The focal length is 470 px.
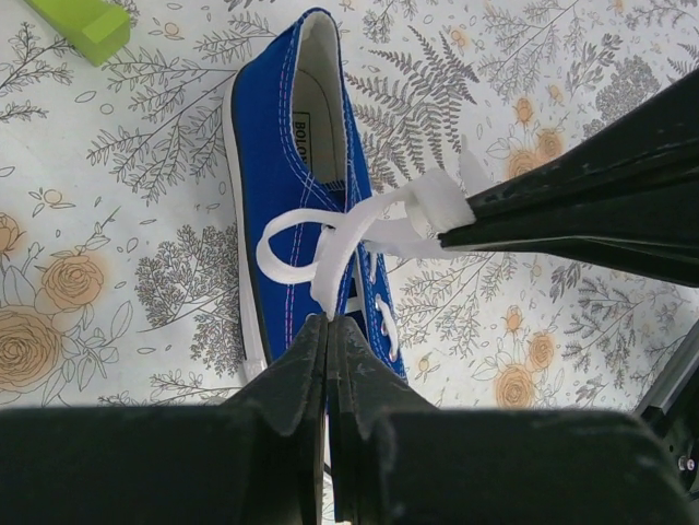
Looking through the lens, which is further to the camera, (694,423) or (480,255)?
(694,423)

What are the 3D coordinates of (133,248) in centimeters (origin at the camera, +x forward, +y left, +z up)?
(25.0, 11.6, 0.7)

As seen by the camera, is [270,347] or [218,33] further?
[218,33]

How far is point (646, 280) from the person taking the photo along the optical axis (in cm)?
44.8

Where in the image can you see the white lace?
[334,235]

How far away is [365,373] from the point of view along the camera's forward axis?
9.4cm

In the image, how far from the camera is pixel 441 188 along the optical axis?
0.130m

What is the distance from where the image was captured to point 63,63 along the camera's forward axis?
9.54 inches

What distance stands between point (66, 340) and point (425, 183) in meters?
0.201

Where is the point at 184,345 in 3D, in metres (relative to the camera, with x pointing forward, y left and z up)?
(0.257, 0.092, -0.046)

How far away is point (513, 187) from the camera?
0.387 ft

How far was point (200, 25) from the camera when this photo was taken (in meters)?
0.277

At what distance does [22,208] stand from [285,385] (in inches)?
8.37

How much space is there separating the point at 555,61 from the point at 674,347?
296 mm

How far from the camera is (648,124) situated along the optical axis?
9.5 centimetres

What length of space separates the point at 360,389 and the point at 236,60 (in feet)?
0.844

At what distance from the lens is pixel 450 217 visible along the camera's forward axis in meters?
0.129

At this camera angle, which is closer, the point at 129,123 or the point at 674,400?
the point at 129,123
